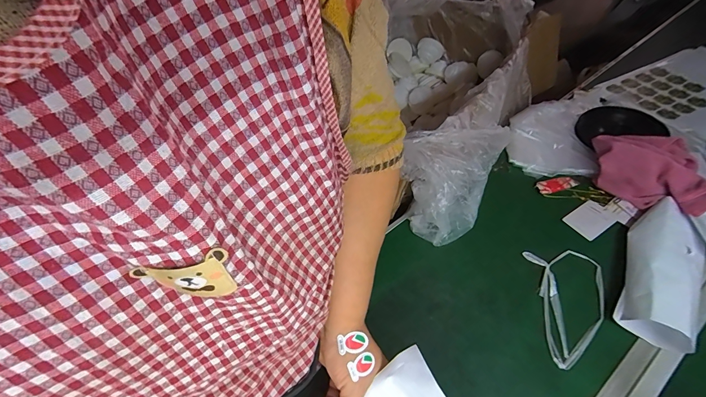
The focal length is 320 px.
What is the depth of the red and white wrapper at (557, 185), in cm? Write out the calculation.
Endpoints: (537, 189), (575, 180)
Real size ≈ 6.8 cm
Size in pixels = √((575 − 537)² + (189 − 180)²) = 39 px
Depth = focal length × real size ÷ size in pixels = 320 × 6.8 ÷ 39 = 55.8 cm
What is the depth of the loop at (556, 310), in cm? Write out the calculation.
Endpoints: (528, 251), (562, 370)
Real size ≈ 16.6 cm
Size in pixels = √((562 − 528)² + (370 − 251)²) = 124 px
Depth = focal length × real size ÷ size in pixels = 320 × 16.6 ÷ 124 = 42.8 cm
